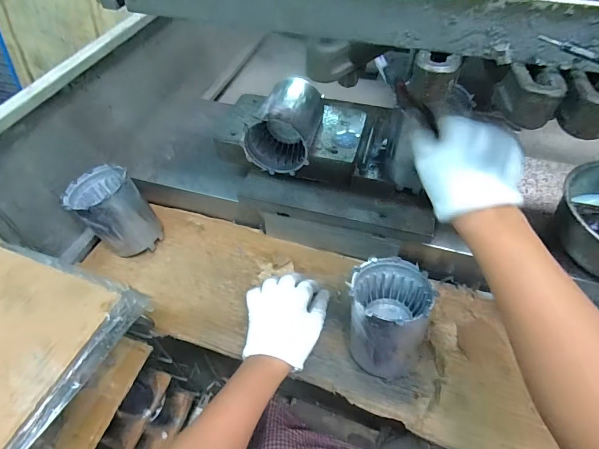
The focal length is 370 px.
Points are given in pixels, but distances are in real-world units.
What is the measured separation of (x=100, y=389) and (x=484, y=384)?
488 millimetres

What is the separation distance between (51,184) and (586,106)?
0.647 m

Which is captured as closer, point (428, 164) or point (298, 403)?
point (428, 164)

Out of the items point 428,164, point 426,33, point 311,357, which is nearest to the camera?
point 426,33

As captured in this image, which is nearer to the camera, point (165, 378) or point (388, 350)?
point (388, 350)

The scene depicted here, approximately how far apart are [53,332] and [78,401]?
0.142m

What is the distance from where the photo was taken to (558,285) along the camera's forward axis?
11.17 inches

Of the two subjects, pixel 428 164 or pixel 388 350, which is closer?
pixel 428 164

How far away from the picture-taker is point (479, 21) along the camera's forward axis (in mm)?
240

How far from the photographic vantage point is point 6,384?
34.9 centimetres

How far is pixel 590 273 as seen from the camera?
498 millimetres

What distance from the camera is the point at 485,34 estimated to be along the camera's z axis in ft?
0.802

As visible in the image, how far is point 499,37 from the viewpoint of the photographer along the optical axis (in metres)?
0.244

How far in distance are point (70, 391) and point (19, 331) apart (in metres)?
0.092

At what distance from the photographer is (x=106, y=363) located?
1.623ft

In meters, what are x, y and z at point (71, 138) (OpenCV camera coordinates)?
(-0.354, -0.133, 0.567)

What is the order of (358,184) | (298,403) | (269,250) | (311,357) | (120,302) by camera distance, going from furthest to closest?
(298,403) > (269,250) > (358,184) > (311,357) > (120,302)

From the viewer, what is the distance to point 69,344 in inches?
14.72

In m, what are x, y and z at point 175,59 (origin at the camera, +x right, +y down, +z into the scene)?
(-0.259, -0.344, 0.762)

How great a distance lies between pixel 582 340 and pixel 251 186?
424 mm

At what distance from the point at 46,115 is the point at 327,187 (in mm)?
408

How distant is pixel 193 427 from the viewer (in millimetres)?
362

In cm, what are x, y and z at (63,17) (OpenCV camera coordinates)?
(-88.9, -77.9, 137.6)
